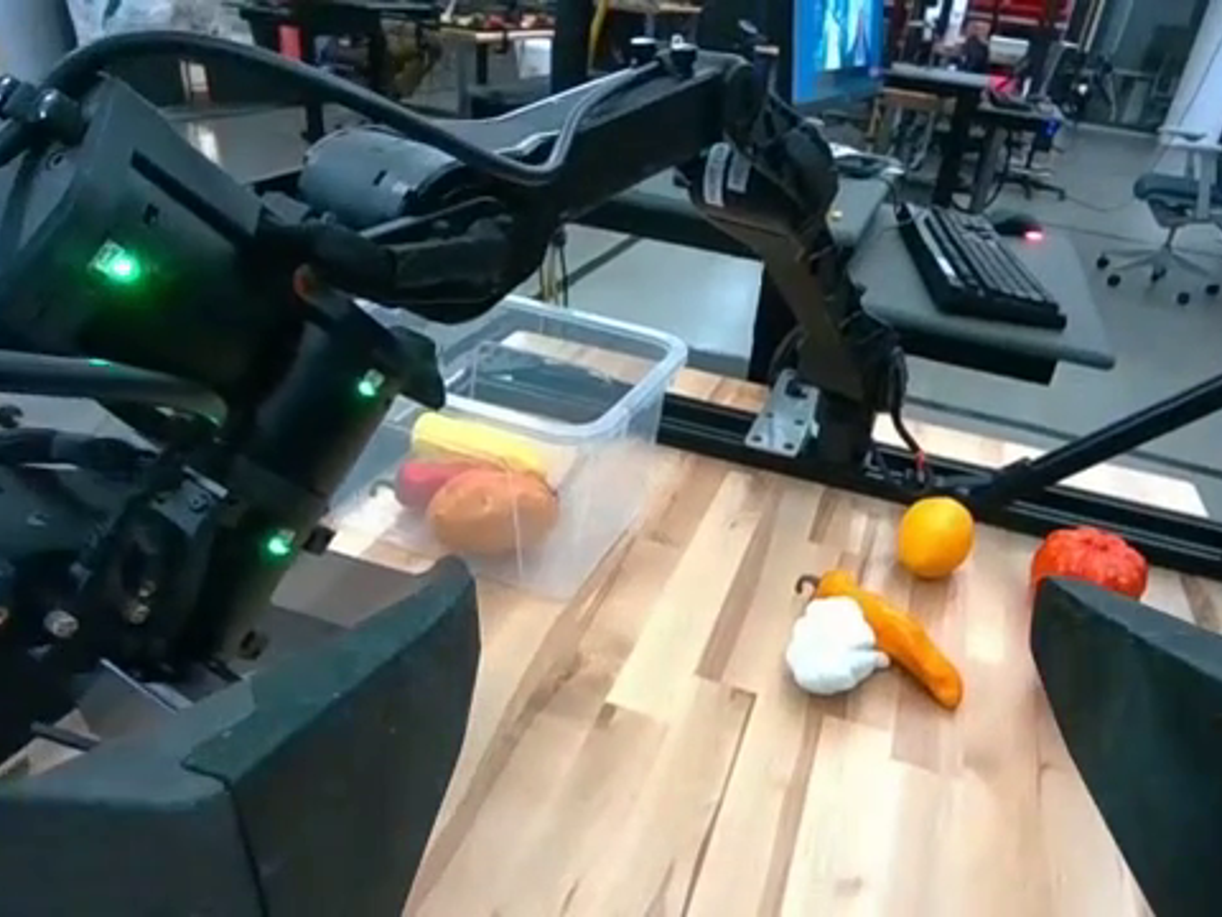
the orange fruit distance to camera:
64 cm.
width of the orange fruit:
6 cm.
